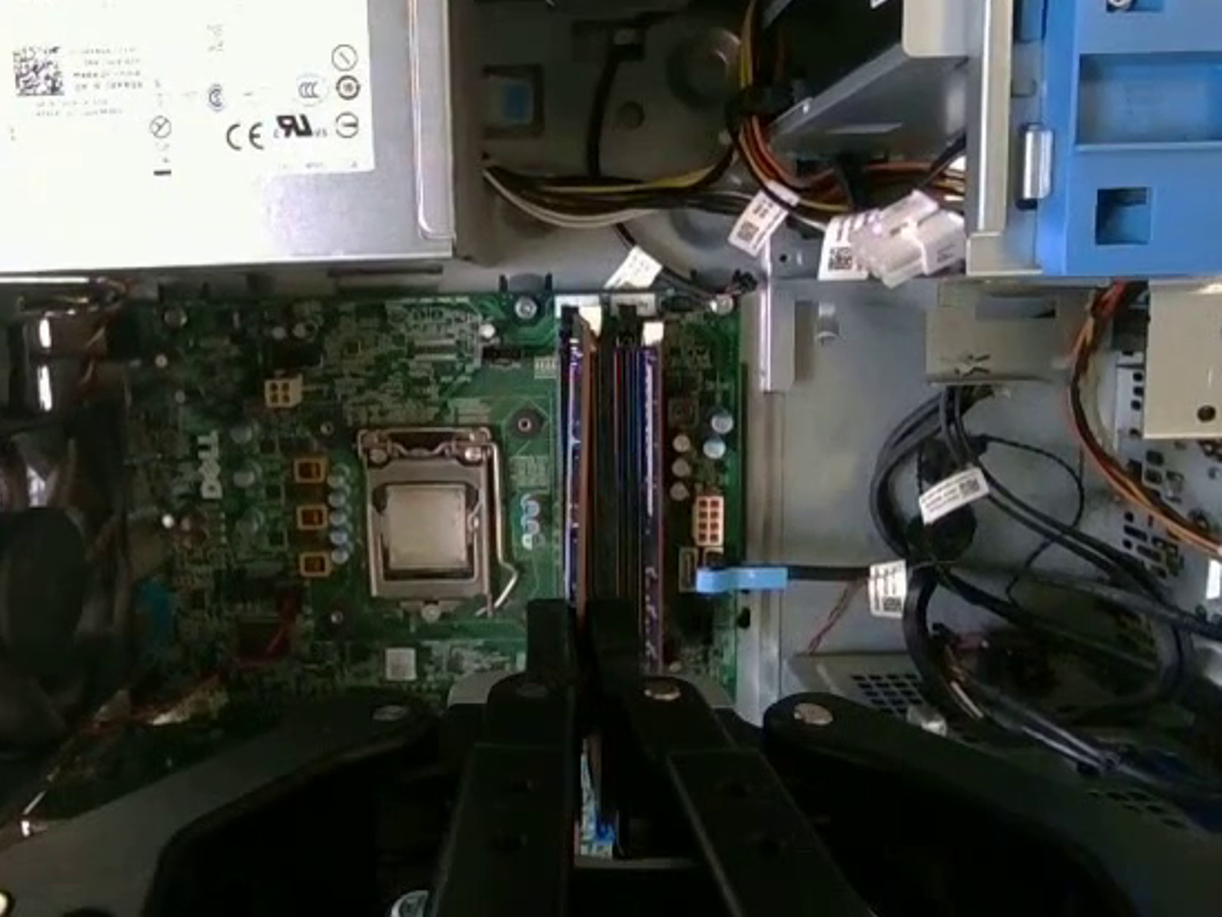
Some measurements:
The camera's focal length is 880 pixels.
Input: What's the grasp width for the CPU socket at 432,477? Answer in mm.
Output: The CPU socket at 432,477: about 49 mm.
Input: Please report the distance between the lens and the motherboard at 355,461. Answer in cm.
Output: About 33.4 cm.
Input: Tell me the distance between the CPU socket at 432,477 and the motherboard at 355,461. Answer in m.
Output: About 0.031 m.
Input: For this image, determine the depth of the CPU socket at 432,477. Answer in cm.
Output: The depth is 33.0 cm.
